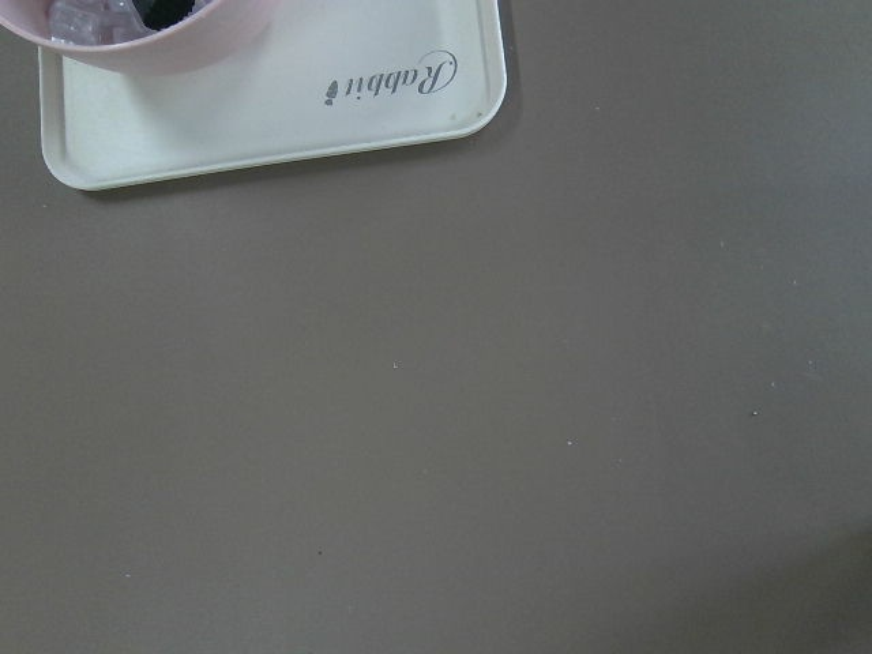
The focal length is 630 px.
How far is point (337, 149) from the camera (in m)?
0.398
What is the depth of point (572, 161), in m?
0.392
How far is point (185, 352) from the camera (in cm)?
40.5
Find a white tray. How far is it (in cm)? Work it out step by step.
Location: (259, 108)
Edge pixels: (42, 117), (502, 50)
Apparent size = sqrt((502 - 42)**2 + (117 - 50)**2) = 465 px
Real size ~ 30.7 cm
Distance = focal length * real size / apparent size = 630 * 30.7 / 465 = 41.6 cm
